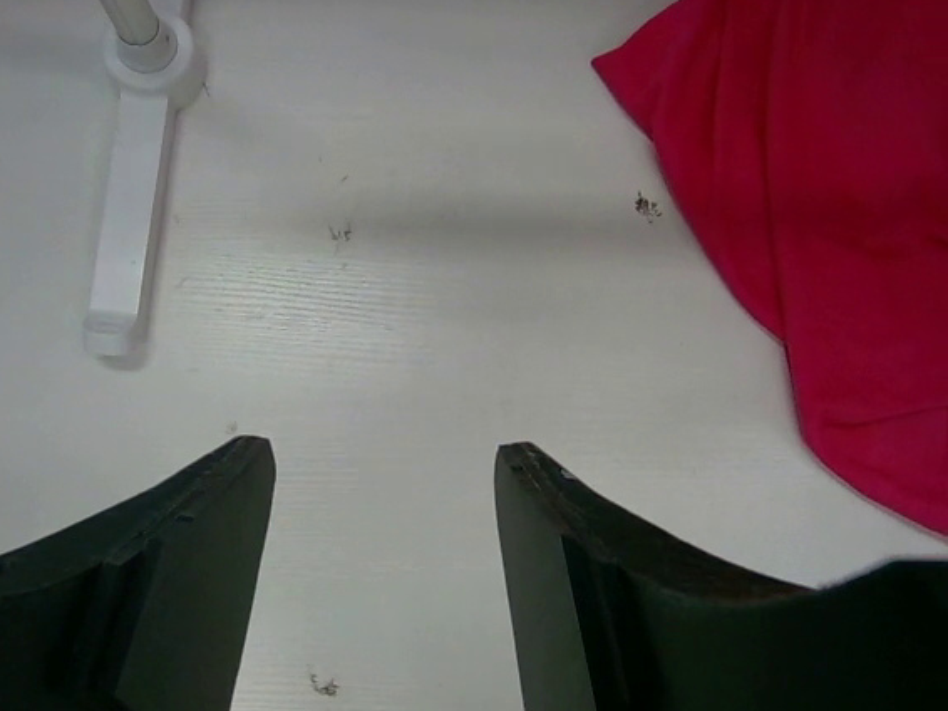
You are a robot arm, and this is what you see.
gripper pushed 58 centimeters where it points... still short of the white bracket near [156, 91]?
No.
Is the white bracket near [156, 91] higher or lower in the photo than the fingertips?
Higher.
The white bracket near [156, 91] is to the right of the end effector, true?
No.
